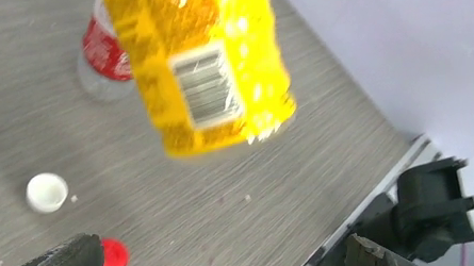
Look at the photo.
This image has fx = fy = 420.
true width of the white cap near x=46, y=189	0.031 m
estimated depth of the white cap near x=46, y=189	0.348 m
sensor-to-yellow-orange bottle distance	0.155 m
